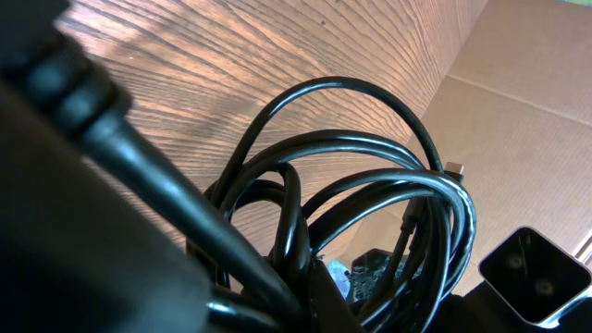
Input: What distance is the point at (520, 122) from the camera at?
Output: Roughly 0.684 m from the viewpoint.
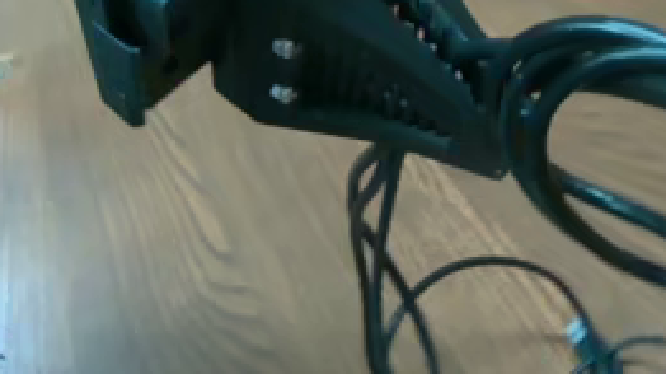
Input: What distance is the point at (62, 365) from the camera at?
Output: Roughly 0.583 m from the viewpoint.
